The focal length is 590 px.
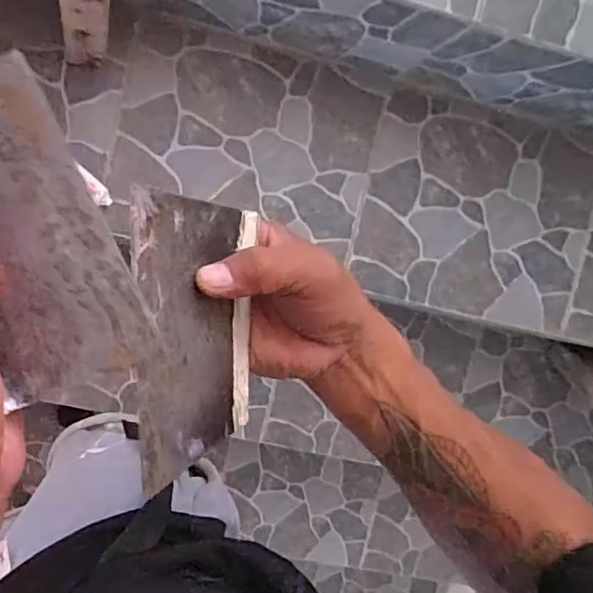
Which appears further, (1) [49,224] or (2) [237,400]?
(2) [237,400]

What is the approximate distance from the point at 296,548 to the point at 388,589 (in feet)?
1.50

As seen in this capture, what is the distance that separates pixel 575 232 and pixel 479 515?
2.566ft

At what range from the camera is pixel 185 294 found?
0.903ft

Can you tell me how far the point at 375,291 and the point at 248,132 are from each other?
0.30 meters

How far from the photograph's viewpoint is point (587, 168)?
101.9cm

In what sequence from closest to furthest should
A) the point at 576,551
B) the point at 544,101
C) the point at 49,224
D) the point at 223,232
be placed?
the point at 49,224, the point at 223,232, the point at 576,551, the point at 544,101

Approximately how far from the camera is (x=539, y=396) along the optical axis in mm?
1282

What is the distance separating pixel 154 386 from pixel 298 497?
119.7cm

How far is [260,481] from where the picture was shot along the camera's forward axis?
133.4 cm

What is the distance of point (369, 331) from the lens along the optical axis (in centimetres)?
34.0

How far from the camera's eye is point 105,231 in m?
0.24

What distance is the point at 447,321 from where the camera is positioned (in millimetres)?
1202

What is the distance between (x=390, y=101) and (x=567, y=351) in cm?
63.1

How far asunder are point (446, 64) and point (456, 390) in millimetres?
651

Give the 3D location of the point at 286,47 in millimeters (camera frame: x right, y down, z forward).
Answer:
(-22, -357, 876)

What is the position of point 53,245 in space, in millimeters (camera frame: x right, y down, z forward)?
(-104, -22, 238)

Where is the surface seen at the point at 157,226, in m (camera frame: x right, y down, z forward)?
(-0.062, -0.031, 0.253)

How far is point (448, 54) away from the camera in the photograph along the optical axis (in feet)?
2.70

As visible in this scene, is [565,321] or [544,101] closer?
[544,101]

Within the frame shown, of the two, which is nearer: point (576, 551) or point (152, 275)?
point (152, 275)

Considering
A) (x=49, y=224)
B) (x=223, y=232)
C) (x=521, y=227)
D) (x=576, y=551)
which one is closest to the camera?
(x=49, y=224)

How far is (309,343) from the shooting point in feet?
1.08
